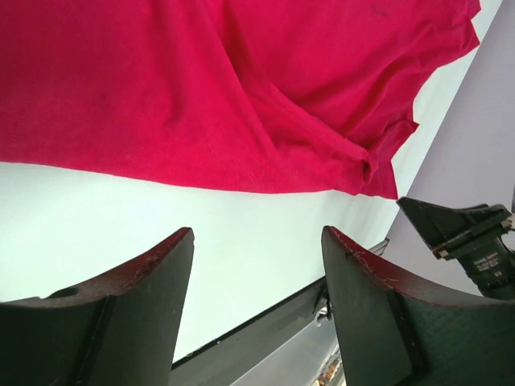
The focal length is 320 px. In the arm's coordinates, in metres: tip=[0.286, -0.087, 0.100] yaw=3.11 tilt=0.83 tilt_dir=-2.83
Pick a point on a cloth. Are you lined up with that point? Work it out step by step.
Cloth: at (247, 96)
Going straight down, the gripper lands at: (161, 170)
Offset right in the picture ≈ 0.074 m
Offset up in the picture ≈ 0.028 m
Picture right, in the arm's axes = (cos(yaw), sin(yaw)) = (cos(3.11), sin(3.11)) = (-1.000, 0.032)
Picture up, in the arm's axes = (-sin(yaw), cos(yaw)) = (-0.032, -1.000)
Move = offset right × picture right + offset up × picture up = 0.074 × (-1.000, 0.032) + 0.028 × (-0.032, -1.000) = (-0.075, -0.026) m
Goal = tip + move = (0.286, -0.087) + (-0.075, -0.026) = (0.211, -0.113) m
Length of the move = √((-0.075)² + (-0.026)²) = 0.079 m
Lined up (within 0.02 m)? 0.079 ≥ 0.02, so no
